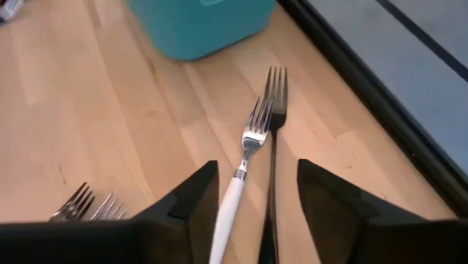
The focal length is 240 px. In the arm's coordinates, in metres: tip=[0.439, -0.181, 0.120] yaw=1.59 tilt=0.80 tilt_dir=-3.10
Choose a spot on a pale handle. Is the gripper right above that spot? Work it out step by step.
Pale handle: at (229, 204)
Going straight down, the gripper lands at: (248, 209)
Offset right in the picture ≈ -0.017 m
Offset up in the picture ≈ 0.003 m
Picture right, in the arm's axes = (cos(yaw), sin(yaw)) = (cos(1.59), sin(1.59)) = (-0.019, 1.000)
Picture up, in the arm's axes = (-sin(yaw), cos(yaw)) = (-1.000, -0.019)
Move = offset right · picture right + offset up · picture up = -0.017 · (-0.019, 1.000) + 0.003 · (-1.000, -0.019) = (-0.003, -0.017) m
New position = tip + move = (0.439, -0.181) + (-0.003, -0.017) = (0.436, -0.198) m
Distance to move = √((-0.003)² + (-0.017)²) = 0.017 m
Lined up (within 0.02 m)? 0.017 < 0.02, so yes
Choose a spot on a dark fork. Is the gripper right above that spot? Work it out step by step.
Dark fork: at (72, 211)
Going straight down, the gripper lands at: (248, 209)
Offset right in the picture ≈ -0.163 m
Offset up in the picture ≈ -0.003 m
Picture right, in the arm's axes = (cos(yaw), sin(yaw)) = (cos(1.59), sin(1.59)) = (-0.019, 1.000)
Picture up, in the arm's axes = (-sin(yaw), cos(yaw)) = (-1.000, -0.019)
Move = offset right · picture right + offset up · picture up = -0.163 · (-0.019, 1.000) + (-0.003) · (-1.000, -0.019) = (0.006, -0.163) m
New position = tip + move = (0.439, -0.181) + (0.006, -0.163) = (0.445, -0.344) m
Distance to move = √(0.006² + (-0.163)²) = 0.163 m
Lined up (within 0.02 m)? 0.163 ≥ 0.02, so no
